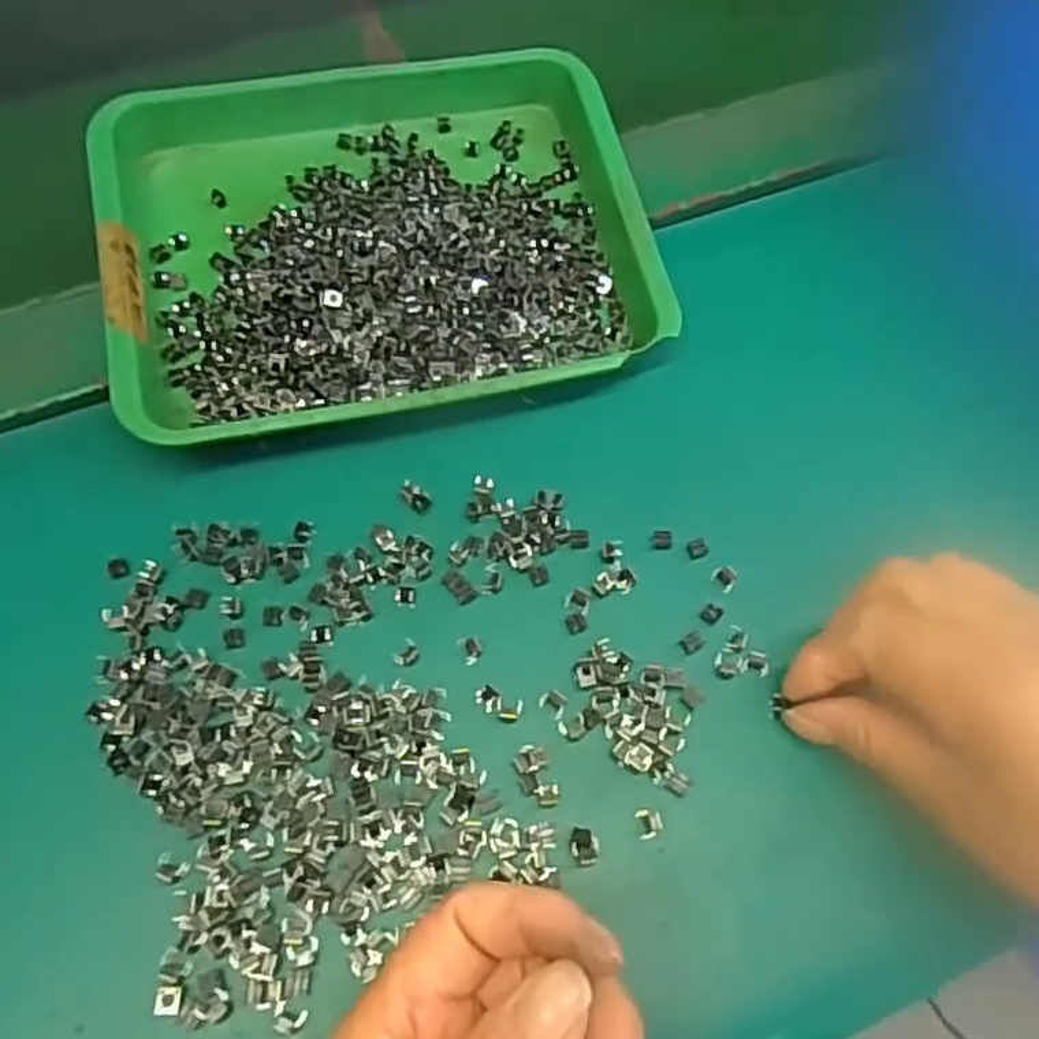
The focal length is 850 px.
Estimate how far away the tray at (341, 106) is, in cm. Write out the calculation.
Edge pixels: (100, 278), (641, 199)
Physical span ≈ 22.5 cm
Span in pixels = √((641 - 100)² + (278 - 199)²) = 547 px
Depth = focal length × physical span / span in pixels = 850 × 22.5 / 547 = 35.0 cm
